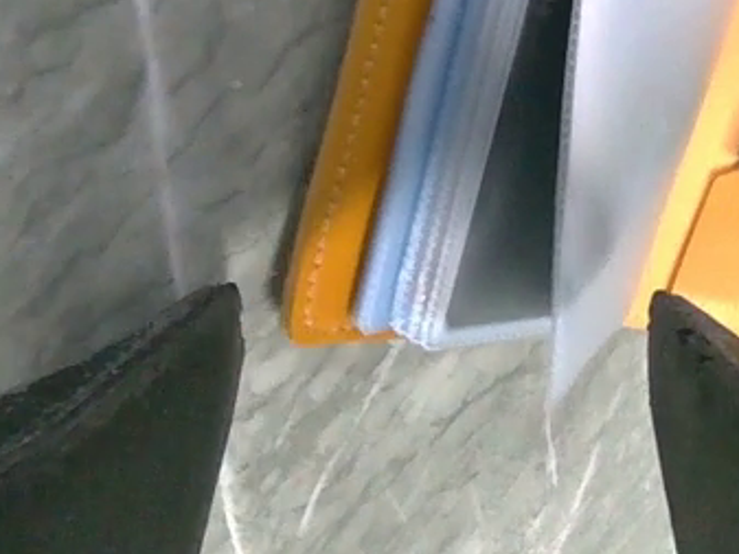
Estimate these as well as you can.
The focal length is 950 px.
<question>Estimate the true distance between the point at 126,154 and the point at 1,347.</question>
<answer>about 3.3 centimeters</answer>
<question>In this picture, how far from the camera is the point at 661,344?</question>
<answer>about 13.4 centimeters</answer>
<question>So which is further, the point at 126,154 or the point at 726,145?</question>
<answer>the point at 726,145</answer>
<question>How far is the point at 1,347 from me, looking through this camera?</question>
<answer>about 14.4 centimeters</answer>
